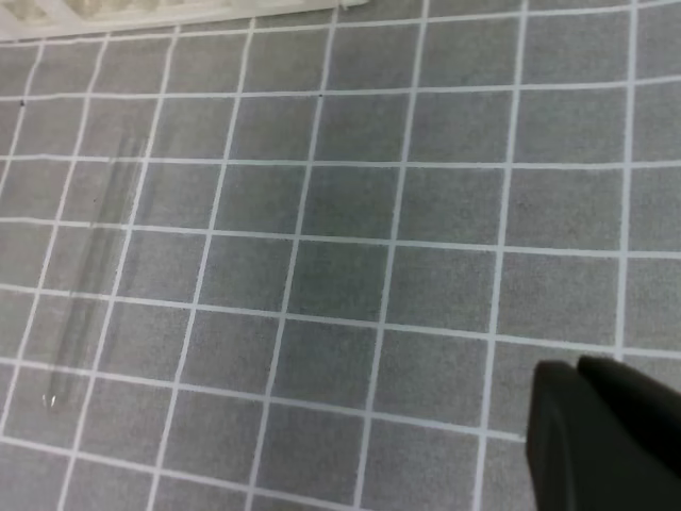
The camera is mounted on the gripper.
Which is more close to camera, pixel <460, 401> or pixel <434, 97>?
pixel <460, 401>
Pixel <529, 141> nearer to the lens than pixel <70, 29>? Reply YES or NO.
YES
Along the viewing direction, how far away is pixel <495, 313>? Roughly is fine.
271 mm
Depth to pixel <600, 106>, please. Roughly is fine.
280 mm
